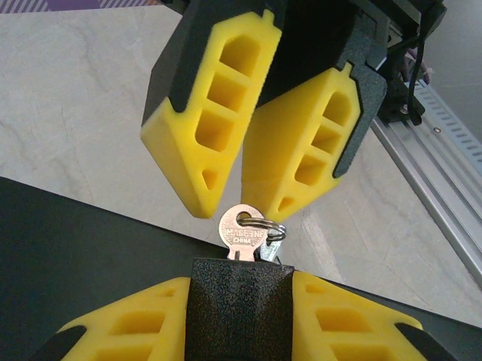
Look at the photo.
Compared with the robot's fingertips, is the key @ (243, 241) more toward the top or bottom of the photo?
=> top
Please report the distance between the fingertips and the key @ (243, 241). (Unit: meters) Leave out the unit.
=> 0.016
